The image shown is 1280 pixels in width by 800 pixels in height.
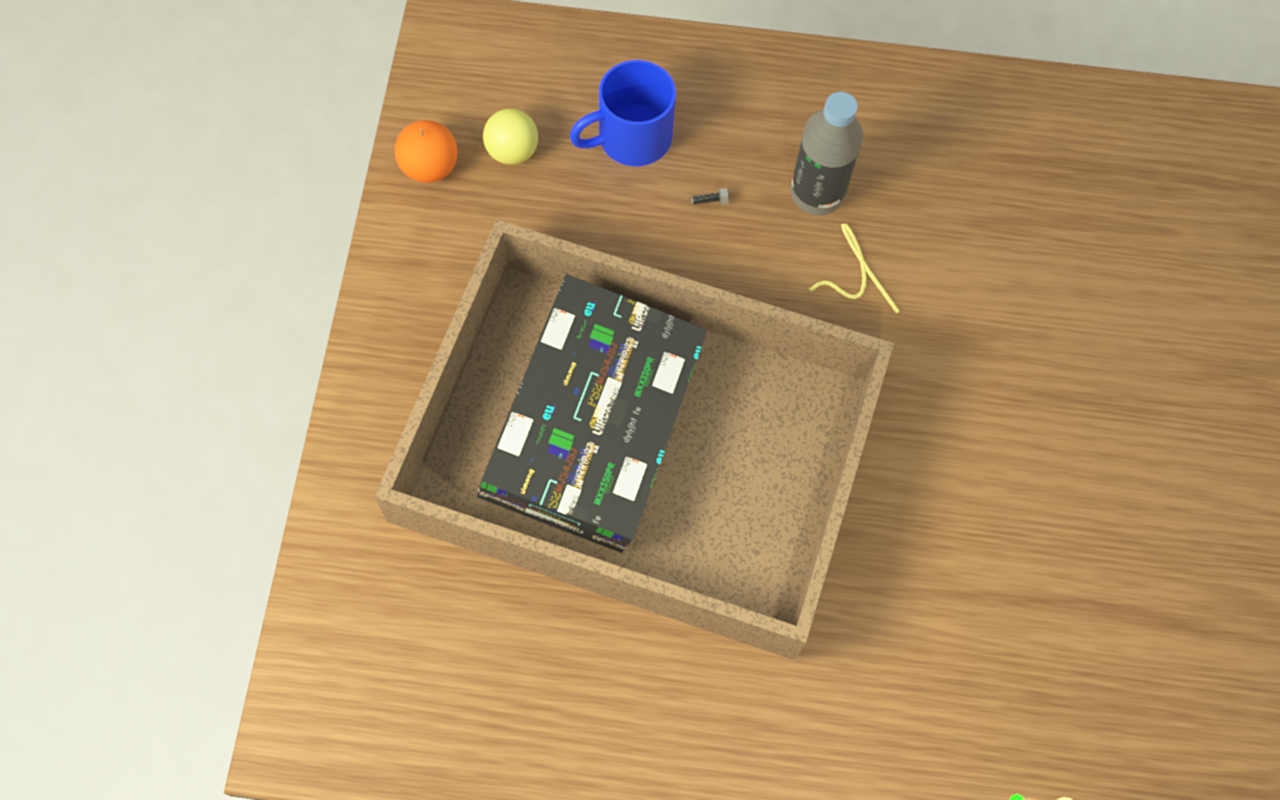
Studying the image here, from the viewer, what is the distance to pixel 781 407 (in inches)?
51.77

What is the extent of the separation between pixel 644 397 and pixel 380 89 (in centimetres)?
137.8

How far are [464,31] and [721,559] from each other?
0.657 meters

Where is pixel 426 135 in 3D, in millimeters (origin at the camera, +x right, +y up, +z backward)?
(-216, 267, -1359)

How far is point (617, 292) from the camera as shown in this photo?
4.382ft

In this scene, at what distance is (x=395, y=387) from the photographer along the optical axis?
1.317m

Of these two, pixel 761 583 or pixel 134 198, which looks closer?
pixel 761 583

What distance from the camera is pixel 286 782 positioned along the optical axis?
1173 mm

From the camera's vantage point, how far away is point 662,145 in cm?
140.3

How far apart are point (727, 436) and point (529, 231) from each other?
0.276 m

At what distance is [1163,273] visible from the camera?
1.385 m

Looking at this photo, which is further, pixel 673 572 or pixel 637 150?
pixel 637 150

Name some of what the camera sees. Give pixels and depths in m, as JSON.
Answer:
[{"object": "mug", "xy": [632, 102], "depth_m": 1.441}]

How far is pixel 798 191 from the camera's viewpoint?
138.3cm

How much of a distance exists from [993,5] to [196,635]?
1793 mm

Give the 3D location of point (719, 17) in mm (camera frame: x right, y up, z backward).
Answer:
(148, 710, -2495)

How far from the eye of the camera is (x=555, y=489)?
3.950 ft

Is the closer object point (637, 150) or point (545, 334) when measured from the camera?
point (545, 334)
